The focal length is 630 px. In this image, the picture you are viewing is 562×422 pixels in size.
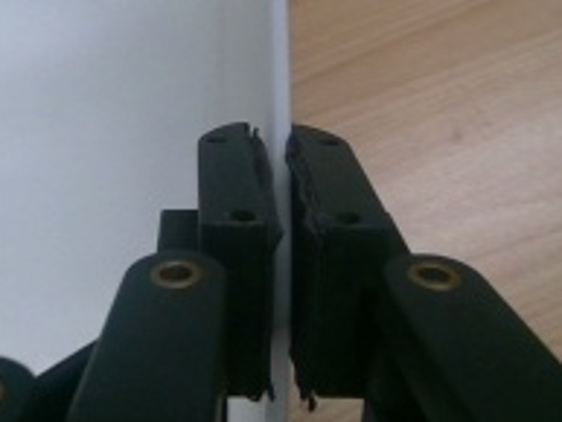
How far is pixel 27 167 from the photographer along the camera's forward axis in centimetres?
19.7

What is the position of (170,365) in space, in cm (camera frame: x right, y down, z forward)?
(-1.1, 1.5, 6.2)

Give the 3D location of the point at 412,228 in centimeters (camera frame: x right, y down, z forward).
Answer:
(3.9, 0.5, 19.7)

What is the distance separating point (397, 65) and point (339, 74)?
0.020 meters

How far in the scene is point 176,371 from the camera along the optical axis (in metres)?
0.061

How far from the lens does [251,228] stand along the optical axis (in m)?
0.082

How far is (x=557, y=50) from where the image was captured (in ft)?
0.731

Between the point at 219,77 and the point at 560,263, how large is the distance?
0.396ft

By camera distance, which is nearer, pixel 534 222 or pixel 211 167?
pixel 211 167

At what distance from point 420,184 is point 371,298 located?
0.407 ft

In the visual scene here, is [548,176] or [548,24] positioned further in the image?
[548,24]

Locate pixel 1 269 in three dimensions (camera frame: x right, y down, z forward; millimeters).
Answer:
(-85, 18, 185)

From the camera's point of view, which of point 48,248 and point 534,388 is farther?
point 48,248

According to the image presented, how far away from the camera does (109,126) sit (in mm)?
203

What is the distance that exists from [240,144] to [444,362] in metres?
0.054

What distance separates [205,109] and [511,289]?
0.109 metres

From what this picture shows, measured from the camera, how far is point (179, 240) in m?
0.092

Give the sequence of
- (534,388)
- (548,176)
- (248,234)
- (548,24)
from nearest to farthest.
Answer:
(534,388) < (248,234) < (548,176) < (548,24)

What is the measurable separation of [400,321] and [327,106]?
0.146 metres

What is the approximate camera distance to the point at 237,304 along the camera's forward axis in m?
0.084

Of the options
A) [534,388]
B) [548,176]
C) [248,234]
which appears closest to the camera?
[534,388]

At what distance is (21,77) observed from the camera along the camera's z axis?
0.680ft

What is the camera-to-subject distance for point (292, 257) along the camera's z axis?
0.304 feet
